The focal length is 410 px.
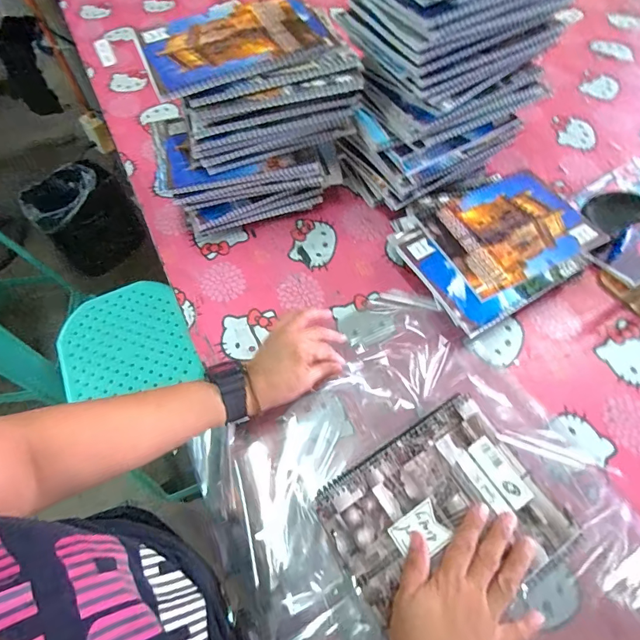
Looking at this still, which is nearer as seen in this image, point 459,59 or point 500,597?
point 500,597

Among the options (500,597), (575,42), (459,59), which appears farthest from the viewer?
(575,42)

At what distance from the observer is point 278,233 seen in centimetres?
61.9

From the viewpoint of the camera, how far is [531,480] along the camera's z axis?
419mm

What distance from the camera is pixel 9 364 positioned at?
3.455 ft

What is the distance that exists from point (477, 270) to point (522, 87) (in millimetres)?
243

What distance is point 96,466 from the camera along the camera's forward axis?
354 millimetres

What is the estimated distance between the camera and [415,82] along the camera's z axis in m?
0.445

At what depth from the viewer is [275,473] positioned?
0.469m

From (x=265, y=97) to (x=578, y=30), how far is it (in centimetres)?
82.2

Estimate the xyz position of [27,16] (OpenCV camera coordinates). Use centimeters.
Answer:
(-135.4, -140.9, 168.4)

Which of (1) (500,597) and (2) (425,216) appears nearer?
(1) (500,597)

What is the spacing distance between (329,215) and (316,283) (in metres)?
0.129

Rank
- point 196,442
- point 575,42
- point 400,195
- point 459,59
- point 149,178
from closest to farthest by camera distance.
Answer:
1. point 459,59
2. point 196,442
3. point 400,195
4. point 149,178
5. point 575,42

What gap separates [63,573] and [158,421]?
0.182 metres

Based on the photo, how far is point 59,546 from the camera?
0.214 m

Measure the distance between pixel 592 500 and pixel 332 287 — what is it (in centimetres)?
37.4

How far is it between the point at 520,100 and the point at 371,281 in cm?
30.1

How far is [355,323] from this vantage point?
550 millimetres

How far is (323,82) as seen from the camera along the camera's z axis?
0.445 metres

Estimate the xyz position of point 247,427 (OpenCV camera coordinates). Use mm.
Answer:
(-89, 128, 497)

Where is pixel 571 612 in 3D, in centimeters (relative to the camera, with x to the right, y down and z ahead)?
(23.7, 27.6, 42.7)

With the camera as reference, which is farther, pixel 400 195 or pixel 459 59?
pixel 400 195
